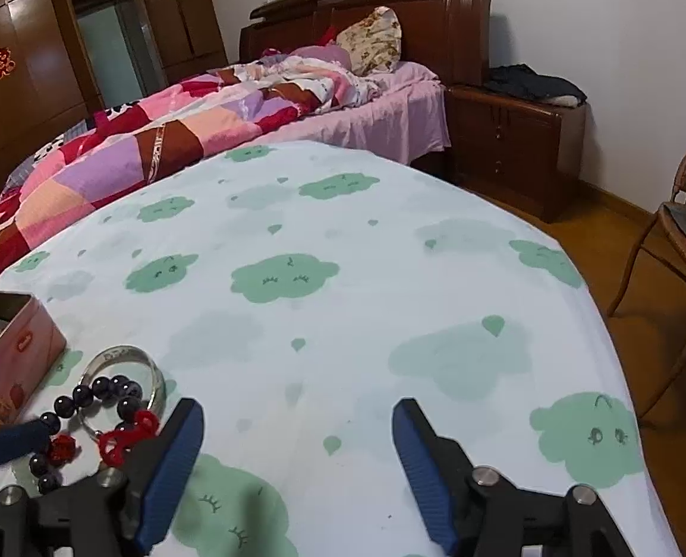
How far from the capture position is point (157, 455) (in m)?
0.075

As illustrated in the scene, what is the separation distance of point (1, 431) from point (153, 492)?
0.360 ft

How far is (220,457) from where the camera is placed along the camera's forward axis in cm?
13.6

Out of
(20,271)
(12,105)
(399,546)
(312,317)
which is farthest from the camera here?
(12,105)

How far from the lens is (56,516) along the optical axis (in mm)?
48

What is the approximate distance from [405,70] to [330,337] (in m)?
1.556

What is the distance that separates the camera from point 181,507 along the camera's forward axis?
117 millimetres

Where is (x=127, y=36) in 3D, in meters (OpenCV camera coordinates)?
(-2.090, -2.620, 2.670)

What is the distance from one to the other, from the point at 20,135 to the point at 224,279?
10.854 feet

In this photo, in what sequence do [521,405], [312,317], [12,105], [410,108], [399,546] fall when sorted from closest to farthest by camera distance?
[399,546] < [521,405] < [312,317] < [410,108] < [12,105]

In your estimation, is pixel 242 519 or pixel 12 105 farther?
pixel 12 105

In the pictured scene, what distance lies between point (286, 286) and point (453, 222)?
0.120 metres

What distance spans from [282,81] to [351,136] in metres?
0.395

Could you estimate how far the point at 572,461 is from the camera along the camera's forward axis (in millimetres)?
105

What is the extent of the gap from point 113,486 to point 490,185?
1.581m

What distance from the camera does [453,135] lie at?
4.663ft

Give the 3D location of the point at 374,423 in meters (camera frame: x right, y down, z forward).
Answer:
(0.014, 0.059, 0.141)

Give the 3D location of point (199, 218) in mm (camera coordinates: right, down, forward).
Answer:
(-129, -57, 311)

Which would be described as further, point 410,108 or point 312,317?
point 410,108

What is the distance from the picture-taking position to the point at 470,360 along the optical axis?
15.4 cm

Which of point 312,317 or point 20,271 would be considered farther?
point 20,271

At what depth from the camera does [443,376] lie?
0.152 m

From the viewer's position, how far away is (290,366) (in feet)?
0.563
